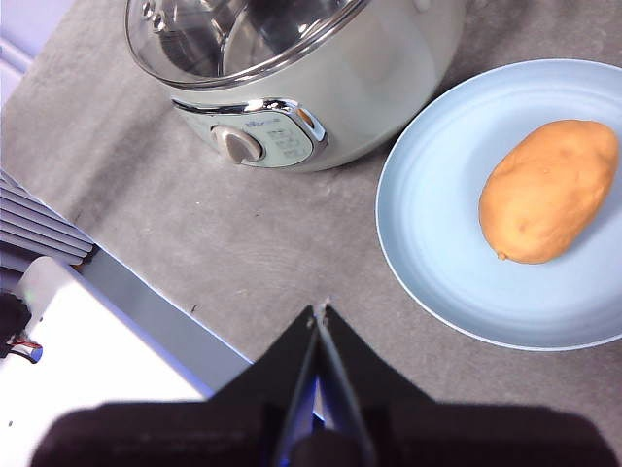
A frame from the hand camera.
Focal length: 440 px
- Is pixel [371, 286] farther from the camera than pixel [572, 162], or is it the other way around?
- Pixel [371, 286].
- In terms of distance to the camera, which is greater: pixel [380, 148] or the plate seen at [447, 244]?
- Pixel [380, 148].
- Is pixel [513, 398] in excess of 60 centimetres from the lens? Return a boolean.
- False
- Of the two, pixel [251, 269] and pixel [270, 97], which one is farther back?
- Pixel [251, 269].
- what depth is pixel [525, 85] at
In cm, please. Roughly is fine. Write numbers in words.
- Thirty-two centimetres.
